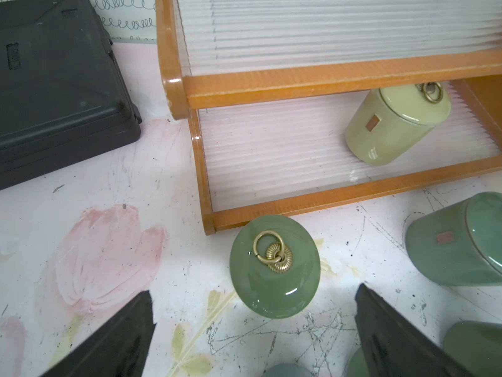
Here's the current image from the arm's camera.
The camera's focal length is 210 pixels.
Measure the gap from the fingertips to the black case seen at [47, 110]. around 28.1cm
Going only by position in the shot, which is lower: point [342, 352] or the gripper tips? point [342, 352]
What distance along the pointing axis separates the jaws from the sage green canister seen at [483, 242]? around 8.1cm
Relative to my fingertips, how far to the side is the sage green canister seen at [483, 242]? 19.9cm right
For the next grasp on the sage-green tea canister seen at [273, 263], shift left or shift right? right
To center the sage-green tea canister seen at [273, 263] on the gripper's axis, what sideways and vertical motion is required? 1.3cm right and 3.3cm down
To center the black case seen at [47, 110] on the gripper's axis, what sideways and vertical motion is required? 21.9cm left and 5.2cm up
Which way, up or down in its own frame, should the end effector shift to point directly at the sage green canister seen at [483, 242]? down
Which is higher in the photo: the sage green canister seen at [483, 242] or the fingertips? the sage green canister seen at [483, 242]
